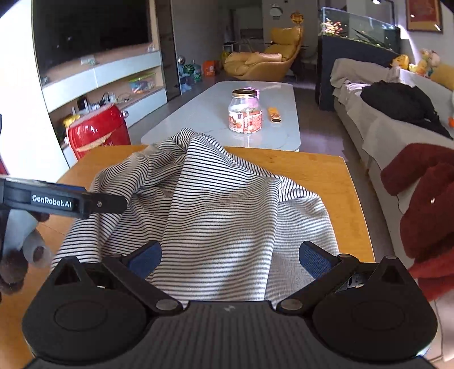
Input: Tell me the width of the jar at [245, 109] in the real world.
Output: 11.3 cm
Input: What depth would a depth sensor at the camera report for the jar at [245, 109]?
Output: 66.8 cm
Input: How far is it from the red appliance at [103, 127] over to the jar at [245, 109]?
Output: 51.4 cm
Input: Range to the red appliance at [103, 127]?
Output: 64.8 cm
